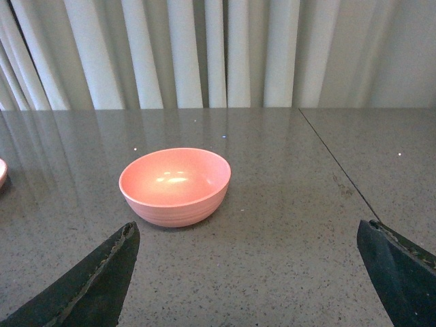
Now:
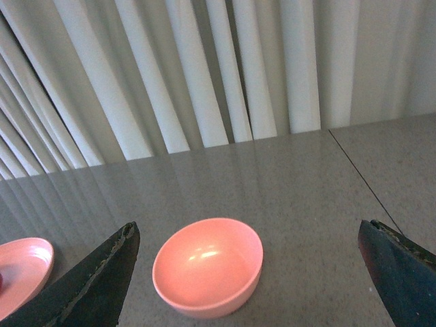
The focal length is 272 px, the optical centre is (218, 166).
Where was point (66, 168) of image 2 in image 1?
[26, 108]
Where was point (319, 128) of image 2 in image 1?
[290, 106]
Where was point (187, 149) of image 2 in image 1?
[161, 107]
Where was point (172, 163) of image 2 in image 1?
[143, 116]
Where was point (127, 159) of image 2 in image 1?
[96, 108]
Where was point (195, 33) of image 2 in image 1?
out of view
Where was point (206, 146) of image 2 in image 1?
[180, 107]
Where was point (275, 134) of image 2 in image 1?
[249, 105]
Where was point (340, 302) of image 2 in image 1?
[294, 226]
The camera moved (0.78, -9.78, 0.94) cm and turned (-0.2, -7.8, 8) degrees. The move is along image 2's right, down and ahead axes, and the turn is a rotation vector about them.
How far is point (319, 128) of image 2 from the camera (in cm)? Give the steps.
Same point in image 1: (290, 106)
Lens distortion: small
Corrected for the turn = (290, 106) rotated by (0.2, 7.8, -8) degrees = (322, 90)
Disparity in y = 90 - 128 = -38 px
Pixels from centre = 90 - 166 = -76 px
Depth = (focal length * move down - pixels from centre * move ahead) / disparity = (272 * (-9.78) - (-76) * 0.94) / (-38) = (-2660.16 - (-71.44)) / (-38) = -2588.72 / (-38) = 68.1 cm
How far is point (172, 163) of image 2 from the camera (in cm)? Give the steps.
Same point in image 1: (143, 116)
Lens distortion: small
Corrected for the turn = (143, 116) rotated by (0.2, 7.8, -8) degrees = (175, 125)
Disparity in y = 125 - 163 = -38 px
Pixels from centre = 125 - 166 = -41 px
Depth = (focal length * move down - pixels from centre * move ahead) / disparity = (272 * (-9.78) - (-41) * 0.94) / (-38) = (-2660.16 - (-38.54)) / (-38) = -2621.62 / (-38) = 69.0 cm
